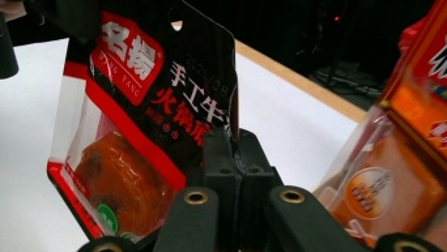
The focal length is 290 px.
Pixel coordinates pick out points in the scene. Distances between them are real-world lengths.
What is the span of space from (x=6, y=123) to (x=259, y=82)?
1.266 ft

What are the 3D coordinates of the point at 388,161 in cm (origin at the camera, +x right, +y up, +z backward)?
(10.5, -2.3, -18.7)

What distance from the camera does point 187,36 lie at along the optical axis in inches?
3.97

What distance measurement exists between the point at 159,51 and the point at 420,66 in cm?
17.0

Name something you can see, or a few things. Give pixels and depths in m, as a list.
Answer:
- pouch [136, 137]: 0.149 m

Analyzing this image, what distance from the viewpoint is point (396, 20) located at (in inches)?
73.27

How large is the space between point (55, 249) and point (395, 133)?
286 millimetres

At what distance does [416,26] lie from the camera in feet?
0.662

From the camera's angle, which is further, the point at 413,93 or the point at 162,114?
the point at 413,93

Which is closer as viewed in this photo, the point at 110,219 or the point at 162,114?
the point at 162,114

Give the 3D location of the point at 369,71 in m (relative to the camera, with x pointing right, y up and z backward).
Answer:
(1.033, 0.390, -2.100)

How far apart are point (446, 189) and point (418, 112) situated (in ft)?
0.175

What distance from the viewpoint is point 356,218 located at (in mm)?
193

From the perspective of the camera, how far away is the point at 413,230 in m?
0.157

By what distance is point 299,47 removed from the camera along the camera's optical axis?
1.818 meters

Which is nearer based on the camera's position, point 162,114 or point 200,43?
point 200,43

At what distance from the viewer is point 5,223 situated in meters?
0.252

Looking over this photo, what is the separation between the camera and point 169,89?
12.2 centimetres
